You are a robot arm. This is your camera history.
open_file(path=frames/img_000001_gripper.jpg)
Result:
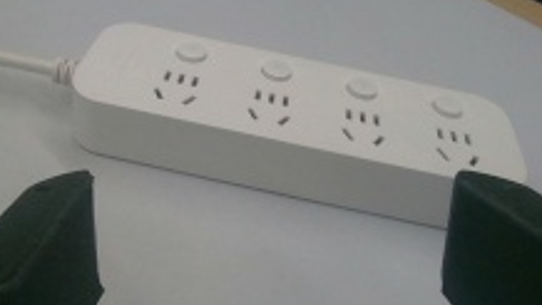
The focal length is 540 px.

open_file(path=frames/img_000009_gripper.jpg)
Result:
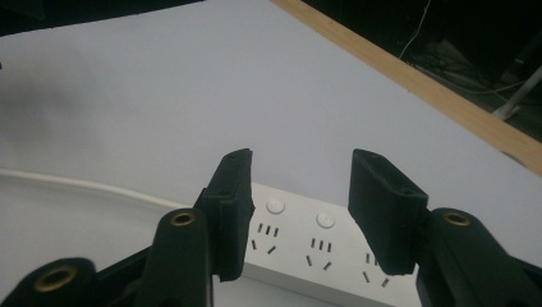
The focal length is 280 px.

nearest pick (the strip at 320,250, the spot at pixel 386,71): The strip at 320,250
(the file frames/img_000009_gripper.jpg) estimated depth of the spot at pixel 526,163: 0.311 m
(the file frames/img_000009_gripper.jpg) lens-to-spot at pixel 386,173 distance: 0.084 m
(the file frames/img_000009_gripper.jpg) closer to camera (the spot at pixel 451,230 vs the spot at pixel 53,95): The spot at pixel 451,230
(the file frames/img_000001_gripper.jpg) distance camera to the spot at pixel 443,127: 0.249 m
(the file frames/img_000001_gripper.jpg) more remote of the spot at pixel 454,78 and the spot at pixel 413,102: The spot at pixel 454,78
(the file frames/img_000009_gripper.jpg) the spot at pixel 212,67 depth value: 0.390 m
